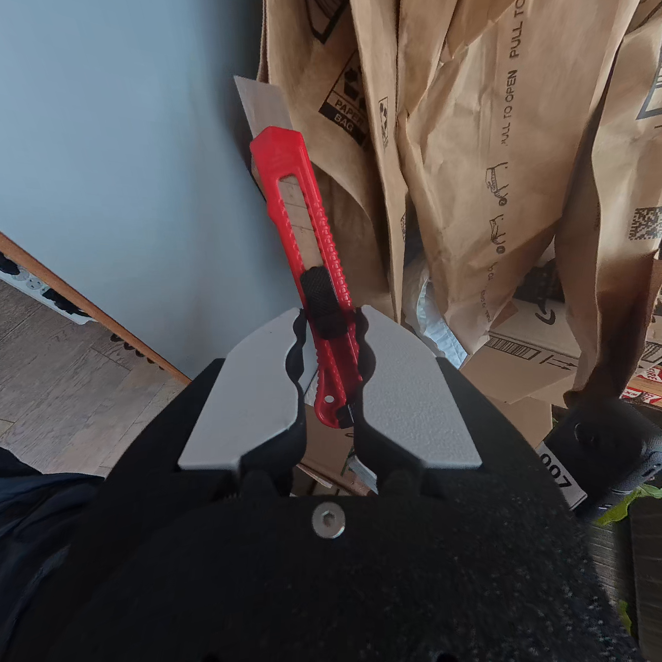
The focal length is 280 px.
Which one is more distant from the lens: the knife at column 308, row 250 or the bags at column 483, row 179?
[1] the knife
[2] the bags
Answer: [2] the bags
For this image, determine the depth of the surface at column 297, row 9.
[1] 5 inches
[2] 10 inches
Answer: [1] 5 inches
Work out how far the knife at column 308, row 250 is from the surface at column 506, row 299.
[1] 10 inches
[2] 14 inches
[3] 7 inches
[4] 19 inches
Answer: [1] 10 inches
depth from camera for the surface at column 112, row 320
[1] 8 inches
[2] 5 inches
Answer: [2] 5 inches
